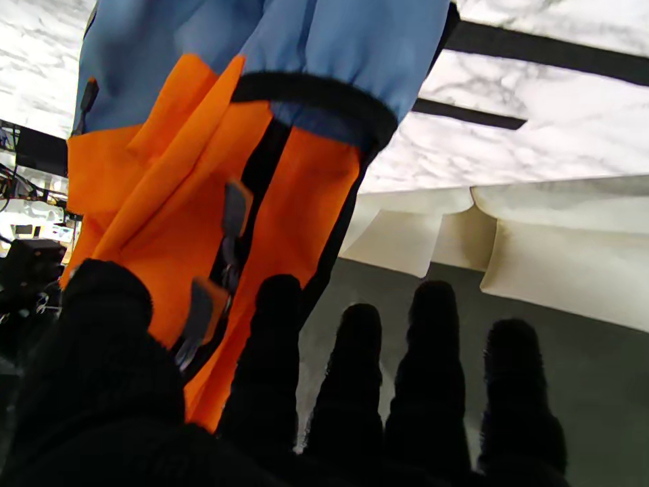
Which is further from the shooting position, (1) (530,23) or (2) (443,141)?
(2) (443,141)

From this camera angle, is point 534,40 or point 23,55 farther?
point 23,55

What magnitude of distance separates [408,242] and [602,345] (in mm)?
415

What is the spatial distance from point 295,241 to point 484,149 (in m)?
0.308

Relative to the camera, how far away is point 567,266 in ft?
1.991

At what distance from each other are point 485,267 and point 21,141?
1251mm

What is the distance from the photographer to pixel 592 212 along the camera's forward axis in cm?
58.3

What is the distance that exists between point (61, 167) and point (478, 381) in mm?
1235

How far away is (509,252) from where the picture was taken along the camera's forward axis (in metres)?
0.684

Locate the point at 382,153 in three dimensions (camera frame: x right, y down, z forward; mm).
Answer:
(77, -118, 495)

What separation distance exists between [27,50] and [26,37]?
0.037 m

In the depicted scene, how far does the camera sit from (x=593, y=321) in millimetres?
564

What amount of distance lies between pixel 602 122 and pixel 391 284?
22.70 inches

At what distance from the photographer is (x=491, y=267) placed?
70.1cm

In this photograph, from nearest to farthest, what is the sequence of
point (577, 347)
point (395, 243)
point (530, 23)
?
point (530, 23), point (577, 347), point (395, 243)

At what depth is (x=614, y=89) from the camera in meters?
0.260

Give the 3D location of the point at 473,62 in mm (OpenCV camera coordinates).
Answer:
(107, -130, 268)

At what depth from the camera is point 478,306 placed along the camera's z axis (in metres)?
0.692

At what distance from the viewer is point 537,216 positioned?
2.138 feet

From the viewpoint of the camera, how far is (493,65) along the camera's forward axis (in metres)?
0.268

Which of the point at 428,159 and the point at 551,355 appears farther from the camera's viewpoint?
the point at 551,355

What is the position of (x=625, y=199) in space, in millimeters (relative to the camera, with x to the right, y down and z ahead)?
(455, -67, 549)

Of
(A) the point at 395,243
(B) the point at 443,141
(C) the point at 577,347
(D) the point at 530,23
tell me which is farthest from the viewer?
(A) the point at 395,243
